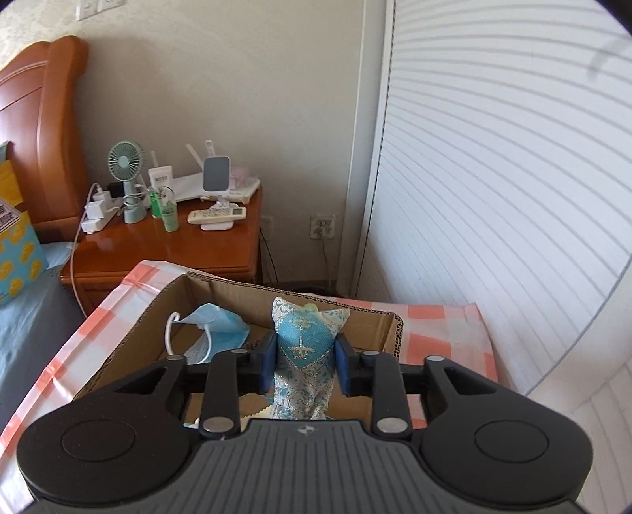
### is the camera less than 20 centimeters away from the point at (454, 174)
no

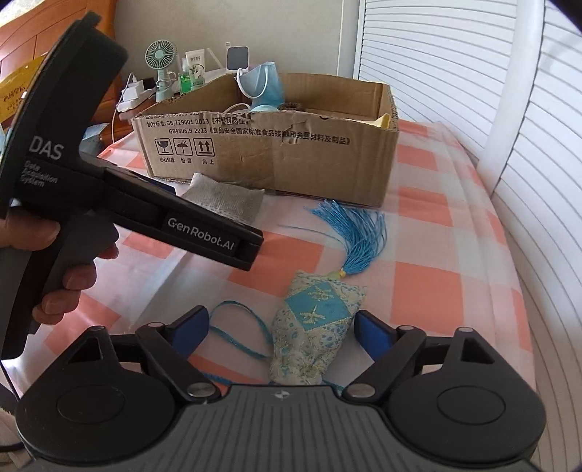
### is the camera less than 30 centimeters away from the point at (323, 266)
yes

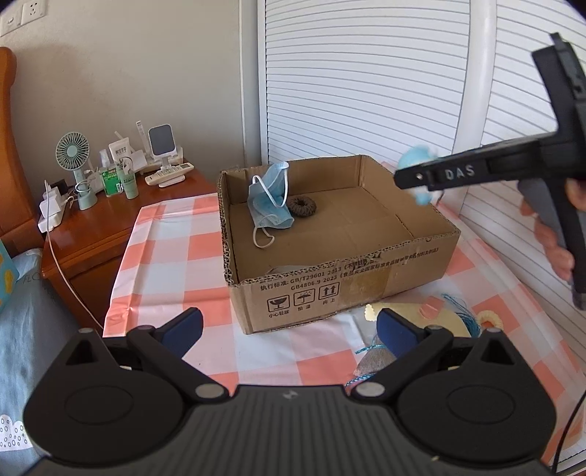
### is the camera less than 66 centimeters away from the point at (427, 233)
yes

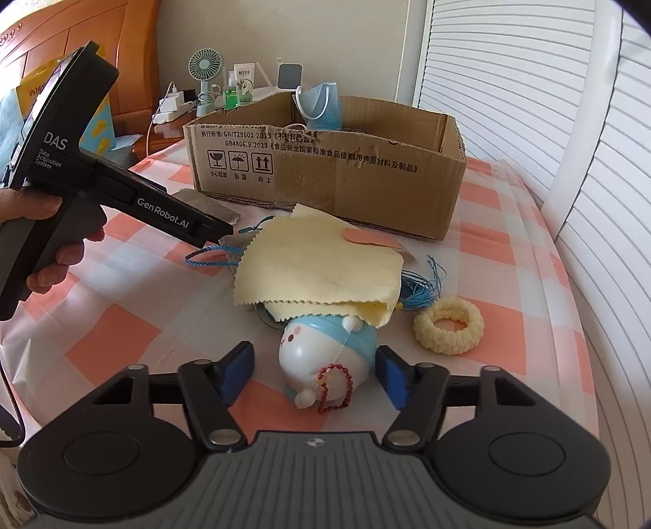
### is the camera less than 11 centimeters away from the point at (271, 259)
no

